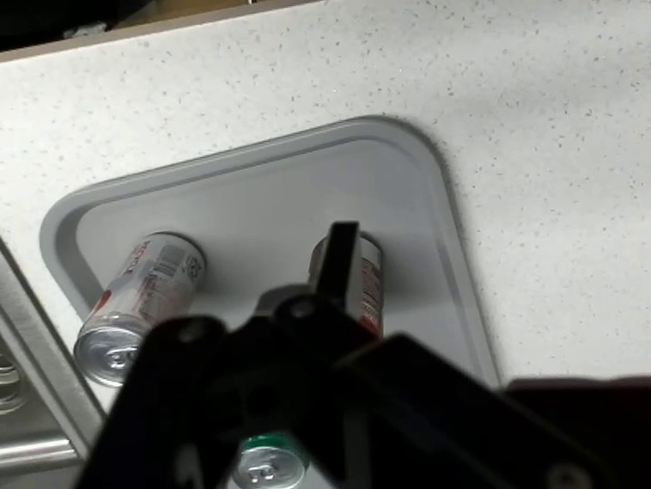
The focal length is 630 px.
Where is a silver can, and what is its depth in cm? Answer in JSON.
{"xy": [149, 292], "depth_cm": 42.0}
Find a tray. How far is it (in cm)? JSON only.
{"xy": [252, 199], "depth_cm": 46.5}
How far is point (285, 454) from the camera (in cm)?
45.3
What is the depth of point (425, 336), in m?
0.531
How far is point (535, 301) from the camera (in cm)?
52.0
